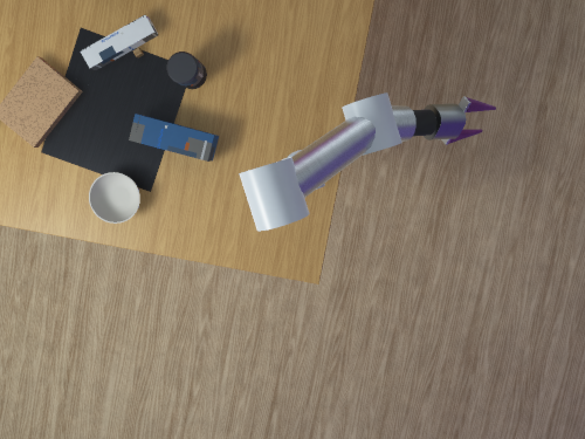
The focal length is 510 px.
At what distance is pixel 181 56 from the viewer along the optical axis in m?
1.162

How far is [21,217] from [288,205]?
3.050ft

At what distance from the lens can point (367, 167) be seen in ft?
7.133

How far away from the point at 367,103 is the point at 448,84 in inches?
57.18

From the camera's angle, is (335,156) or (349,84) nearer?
(335,156)

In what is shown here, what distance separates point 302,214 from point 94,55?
0.812 meters

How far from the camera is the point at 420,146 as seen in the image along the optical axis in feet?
7.077

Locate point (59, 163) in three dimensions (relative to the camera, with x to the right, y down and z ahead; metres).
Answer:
(-0.599, -0.145, 1.313)

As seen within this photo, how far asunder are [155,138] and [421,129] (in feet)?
2.157

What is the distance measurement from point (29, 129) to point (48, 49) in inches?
8.11

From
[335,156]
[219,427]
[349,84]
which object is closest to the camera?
[335,156]

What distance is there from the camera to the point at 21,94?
126.7 centimetres

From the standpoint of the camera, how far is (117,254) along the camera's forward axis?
2.249 meters

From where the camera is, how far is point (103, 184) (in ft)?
4.267

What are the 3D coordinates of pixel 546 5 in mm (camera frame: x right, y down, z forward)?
(1066, -896, 2067)

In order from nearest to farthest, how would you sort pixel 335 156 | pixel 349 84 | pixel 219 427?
pixel 335 156
pixel 349 84
pixel 219 427

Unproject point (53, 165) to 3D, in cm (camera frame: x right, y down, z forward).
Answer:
(-61.4, -13.9, 131.4)

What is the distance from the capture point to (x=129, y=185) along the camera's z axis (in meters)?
1.308

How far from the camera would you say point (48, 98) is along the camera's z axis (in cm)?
126.7

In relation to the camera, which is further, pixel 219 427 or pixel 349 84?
pixel 219 427

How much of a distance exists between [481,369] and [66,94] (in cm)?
199.7

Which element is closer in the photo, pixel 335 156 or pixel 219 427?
pixel 335 156

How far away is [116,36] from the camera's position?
1.229 metres
